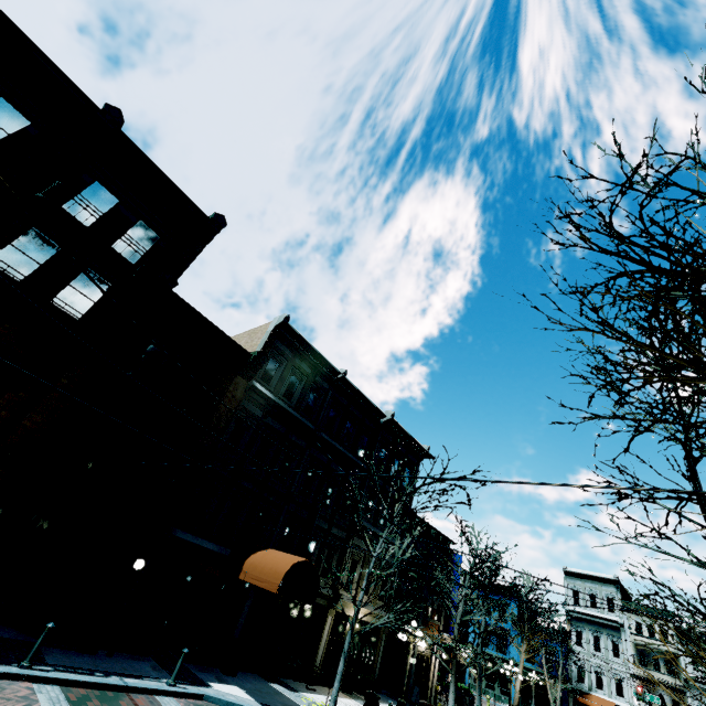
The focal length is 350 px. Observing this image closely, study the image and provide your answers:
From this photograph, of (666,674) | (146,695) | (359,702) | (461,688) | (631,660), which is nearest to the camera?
(146,695)

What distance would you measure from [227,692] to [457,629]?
13.1m

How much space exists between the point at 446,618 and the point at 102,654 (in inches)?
896

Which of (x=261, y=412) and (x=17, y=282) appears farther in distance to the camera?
(x=261, y=412)

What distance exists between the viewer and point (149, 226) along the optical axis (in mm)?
14477

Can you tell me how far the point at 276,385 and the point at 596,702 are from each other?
44008 millimetres

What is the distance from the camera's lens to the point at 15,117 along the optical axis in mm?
11805

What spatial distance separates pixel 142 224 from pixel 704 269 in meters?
16.7

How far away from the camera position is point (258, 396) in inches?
676

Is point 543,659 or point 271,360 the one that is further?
point 543,659

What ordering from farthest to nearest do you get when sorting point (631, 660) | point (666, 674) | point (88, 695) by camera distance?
1. point (631, 660)
2. point (666, 674)
3. point (88, 695)

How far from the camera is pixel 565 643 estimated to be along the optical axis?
3784cm

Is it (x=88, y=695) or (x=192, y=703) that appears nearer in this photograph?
(x=88, y=695)

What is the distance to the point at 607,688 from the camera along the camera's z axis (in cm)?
3447

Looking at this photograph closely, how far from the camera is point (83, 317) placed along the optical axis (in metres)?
12.1

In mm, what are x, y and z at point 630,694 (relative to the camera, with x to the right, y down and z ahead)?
(26182, 32219, 33312)

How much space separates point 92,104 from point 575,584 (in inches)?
2248

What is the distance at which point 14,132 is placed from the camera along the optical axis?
11672 mm

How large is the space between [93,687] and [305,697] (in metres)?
8.60

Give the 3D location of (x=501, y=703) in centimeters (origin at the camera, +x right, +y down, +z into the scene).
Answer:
(1596, 3767, 3797)

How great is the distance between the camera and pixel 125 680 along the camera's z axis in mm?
9672

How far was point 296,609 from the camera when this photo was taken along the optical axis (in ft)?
55.5

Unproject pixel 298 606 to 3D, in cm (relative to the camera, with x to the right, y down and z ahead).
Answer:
(-263, 1221, 1703)
